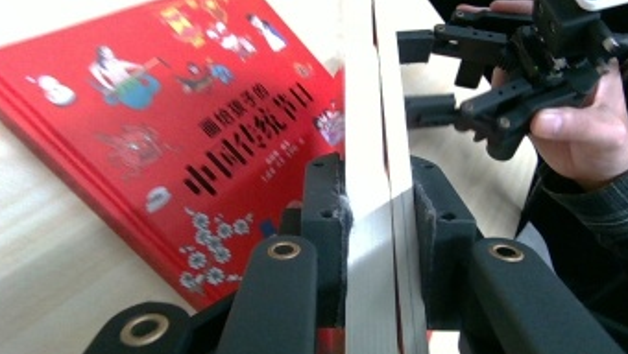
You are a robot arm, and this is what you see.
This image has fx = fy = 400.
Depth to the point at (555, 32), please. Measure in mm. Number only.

228

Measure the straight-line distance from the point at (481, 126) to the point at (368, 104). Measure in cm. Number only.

14.9

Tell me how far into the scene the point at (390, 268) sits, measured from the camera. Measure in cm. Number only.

8.4

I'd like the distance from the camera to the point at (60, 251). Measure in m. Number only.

0.155

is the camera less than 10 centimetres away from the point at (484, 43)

No.

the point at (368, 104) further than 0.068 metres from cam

Yes.

